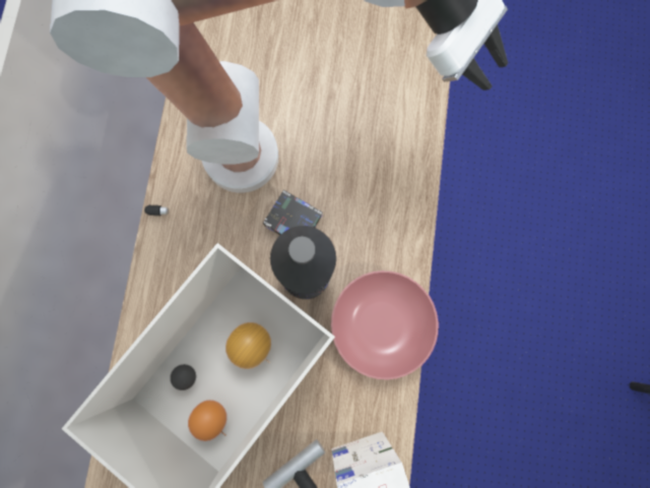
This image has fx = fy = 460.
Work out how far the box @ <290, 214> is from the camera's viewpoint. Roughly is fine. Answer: About 0.83 metres
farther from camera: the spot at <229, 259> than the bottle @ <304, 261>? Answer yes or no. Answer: Yes
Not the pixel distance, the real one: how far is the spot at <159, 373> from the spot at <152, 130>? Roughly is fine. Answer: About 0.70 metres
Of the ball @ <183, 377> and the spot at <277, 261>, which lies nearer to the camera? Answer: The spot at <277, 261>
